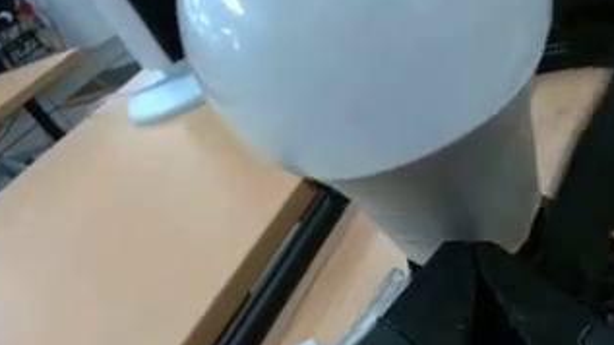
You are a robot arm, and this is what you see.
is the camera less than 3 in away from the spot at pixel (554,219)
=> no
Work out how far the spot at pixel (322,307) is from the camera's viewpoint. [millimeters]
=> Maybe 494 mm.
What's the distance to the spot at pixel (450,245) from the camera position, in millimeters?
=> About 100 mm from the camera.
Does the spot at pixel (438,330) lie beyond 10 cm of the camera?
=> no
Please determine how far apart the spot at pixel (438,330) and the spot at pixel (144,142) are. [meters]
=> My estimate is 0.979 m.
